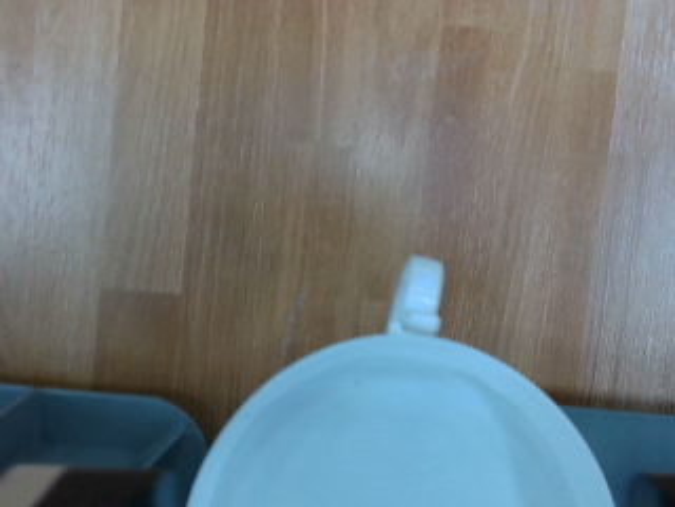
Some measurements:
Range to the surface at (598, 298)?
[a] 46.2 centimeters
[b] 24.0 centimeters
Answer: [b] 24.0 centimeters
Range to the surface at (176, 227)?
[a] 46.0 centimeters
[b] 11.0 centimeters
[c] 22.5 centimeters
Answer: [c] 22.5 centimeters
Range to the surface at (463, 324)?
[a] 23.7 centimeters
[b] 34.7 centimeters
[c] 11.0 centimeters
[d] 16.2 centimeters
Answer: [a] 23.7 centimeters
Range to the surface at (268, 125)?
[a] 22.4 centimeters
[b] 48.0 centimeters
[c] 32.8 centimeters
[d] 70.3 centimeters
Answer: [a] 22.4 centimeters
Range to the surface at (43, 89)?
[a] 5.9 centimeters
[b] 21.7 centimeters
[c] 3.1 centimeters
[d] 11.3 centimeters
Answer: [b] 21.7 centimeters
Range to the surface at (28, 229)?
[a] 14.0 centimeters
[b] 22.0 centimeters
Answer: [b] 22.0 centimeters
